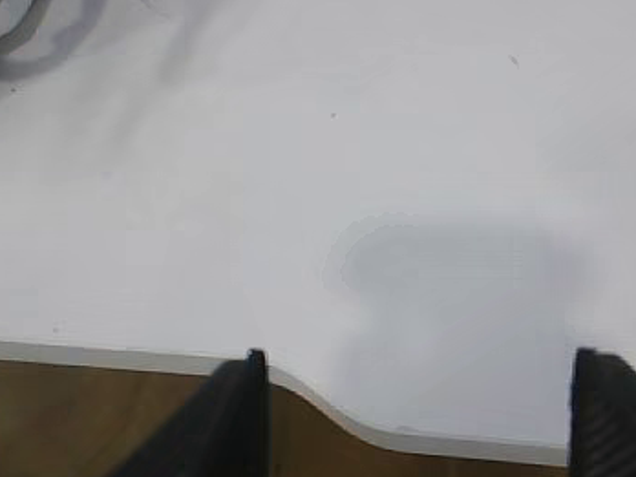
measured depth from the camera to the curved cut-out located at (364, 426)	33 cm
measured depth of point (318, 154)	41 cm
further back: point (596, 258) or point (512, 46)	point (512, 46)
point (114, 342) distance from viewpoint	37 cm
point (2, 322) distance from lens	38 cm
